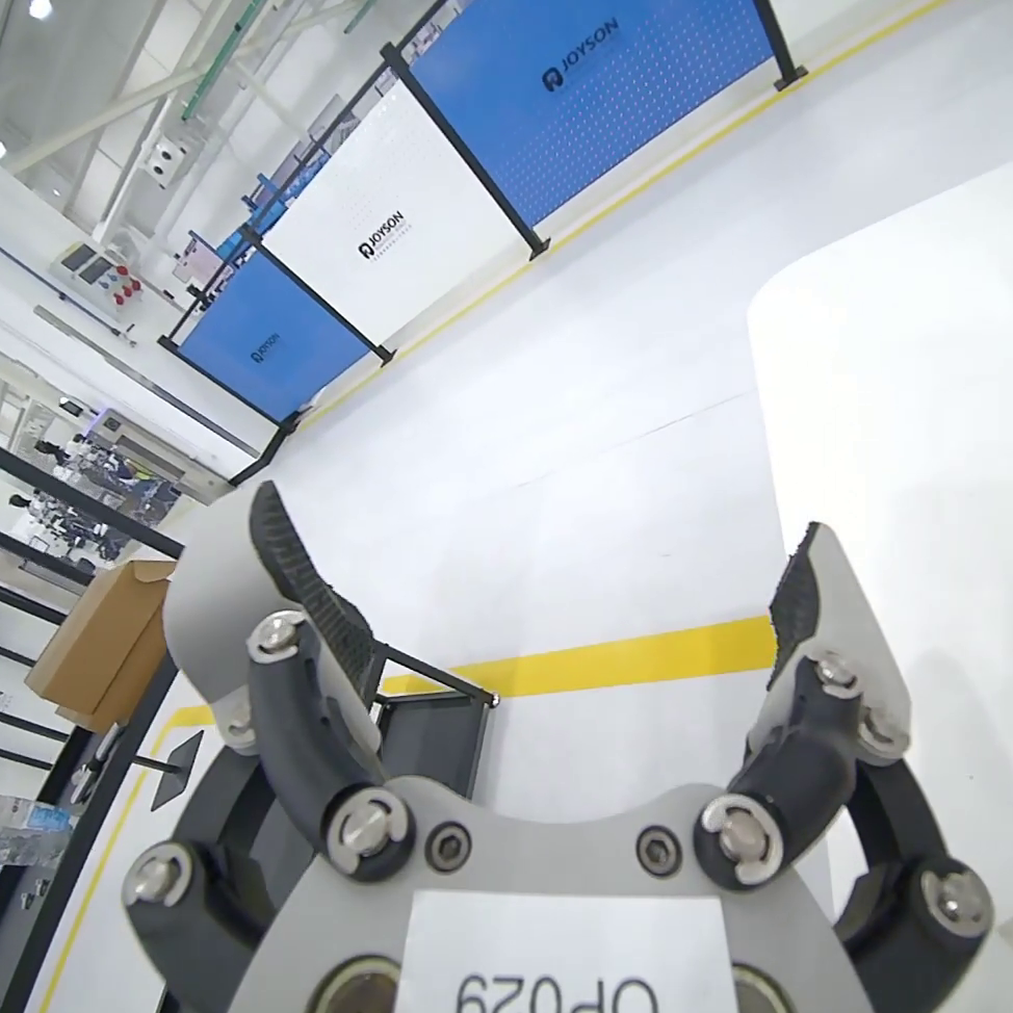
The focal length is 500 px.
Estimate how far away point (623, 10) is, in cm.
197.8
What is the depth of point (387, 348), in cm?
358.2
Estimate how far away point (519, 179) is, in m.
2.57
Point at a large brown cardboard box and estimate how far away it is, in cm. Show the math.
Location: (96, 668)
Endpoints: (65, 716), (166, 560)
Apparent span = √((166 − 65)² + (716 − 560)²) = 186 px
Physical span ≈ 23.0 cm
Depth = focal length × physical span / apparent span = 500 × 23.0 / 186 = 61.8 cm
